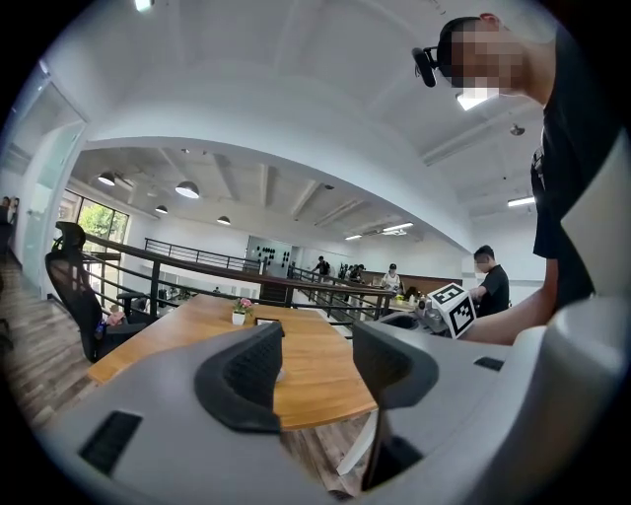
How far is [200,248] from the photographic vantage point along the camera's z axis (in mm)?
4863

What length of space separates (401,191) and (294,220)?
165.28 inches

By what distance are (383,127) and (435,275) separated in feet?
14.919

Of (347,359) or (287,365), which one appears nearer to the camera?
(287,365)

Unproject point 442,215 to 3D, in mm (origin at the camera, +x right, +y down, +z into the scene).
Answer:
(2474, -677, 2348)

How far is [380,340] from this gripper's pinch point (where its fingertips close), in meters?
0.051

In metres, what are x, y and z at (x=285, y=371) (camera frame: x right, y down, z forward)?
(-0.105, 0.428, 0.436)

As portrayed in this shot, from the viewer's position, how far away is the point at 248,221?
16.522ft

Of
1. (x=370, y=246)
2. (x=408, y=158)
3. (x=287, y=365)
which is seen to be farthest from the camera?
(x=370, y=246)

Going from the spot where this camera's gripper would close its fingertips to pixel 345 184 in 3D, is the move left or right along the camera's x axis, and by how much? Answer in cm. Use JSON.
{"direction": "right", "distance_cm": 34.7}

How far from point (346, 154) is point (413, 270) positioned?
475.0 cm

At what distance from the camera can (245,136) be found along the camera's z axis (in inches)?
46.87

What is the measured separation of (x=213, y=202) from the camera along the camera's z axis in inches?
185.37

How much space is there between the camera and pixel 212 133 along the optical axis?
107.5 centimetres

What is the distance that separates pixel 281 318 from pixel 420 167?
3.150 metres

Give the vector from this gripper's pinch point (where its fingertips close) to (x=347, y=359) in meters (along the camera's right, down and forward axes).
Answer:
(0.136, 0.435, 0.459)

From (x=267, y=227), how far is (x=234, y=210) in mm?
1378

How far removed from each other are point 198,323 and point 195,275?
6.194m

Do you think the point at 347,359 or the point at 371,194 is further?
the point at 371,194

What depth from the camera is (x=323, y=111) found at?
1.515 meters

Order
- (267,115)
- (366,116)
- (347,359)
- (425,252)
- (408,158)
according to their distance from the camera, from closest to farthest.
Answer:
(347,359)
(267,115)
(366,116)
(408,158)
(425,252)

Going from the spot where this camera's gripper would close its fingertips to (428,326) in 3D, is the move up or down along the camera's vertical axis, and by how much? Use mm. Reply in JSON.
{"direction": "down", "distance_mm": 83}

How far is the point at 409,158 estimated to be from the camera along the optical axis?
6.760ft

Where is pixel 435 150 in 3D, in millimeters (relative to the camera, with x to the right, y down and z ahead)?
(2030, -1690, 1824)

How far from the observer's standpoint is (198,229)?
4850 mm

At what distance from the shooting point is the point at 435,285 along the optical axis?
13.061 feet

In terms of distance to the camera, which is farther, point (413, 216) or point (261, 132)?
point (413, 216)
